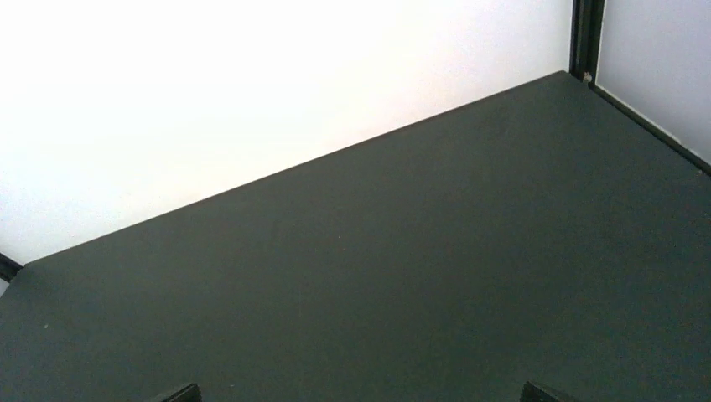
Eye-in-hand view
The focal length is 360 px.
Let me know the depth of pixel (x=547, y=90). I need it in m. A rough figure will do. Around 0.56 m
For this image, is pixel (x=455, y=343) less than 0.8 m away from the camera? Yes
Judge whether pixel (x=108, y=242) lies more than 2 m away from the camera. No
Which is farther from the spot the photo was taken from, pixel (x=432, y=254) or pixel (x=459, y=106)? Pixel (x=459, y=106)
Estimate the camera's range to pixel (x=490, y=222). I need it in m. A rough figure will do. Around 0.43 m
